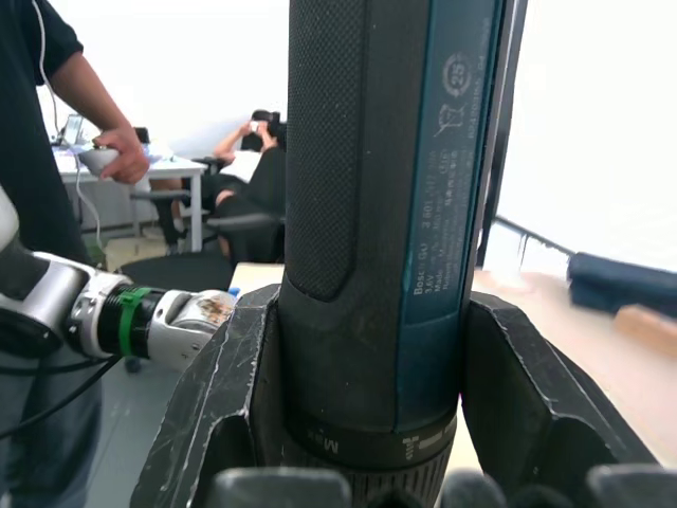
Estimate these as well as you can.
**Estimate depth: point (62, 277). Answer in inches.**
12.6

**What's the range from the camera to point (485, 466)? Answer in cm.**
7.7

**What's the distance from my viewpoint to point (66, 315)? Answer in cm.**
31.2

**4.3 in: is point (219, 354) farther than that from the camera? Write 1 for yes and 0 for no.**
0

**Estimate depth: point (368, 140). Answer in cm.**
6.0

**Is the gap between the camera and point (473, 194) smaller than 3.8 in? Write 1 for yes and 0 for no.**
1

